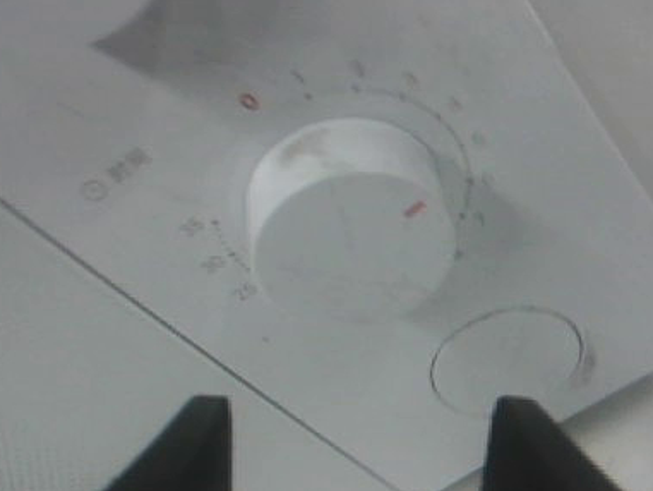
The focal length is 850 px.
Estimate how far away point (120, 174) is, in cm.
15.1
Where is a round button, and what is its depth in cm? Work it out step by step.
Position in the image: (503, 359)
Endpoints: (430, 375), (581, 343)
Size in pixels = √((581 − 430)² + (375 − 343)²) = 154 px
Actual size ≈ 3.5 cm
Distance from the camera = focal length × actual size / size in pixels = 850 × 3.5 / 154 = 19.3 cm
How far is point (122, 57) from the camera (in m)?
0.138
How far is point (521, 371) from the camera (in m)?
0.197
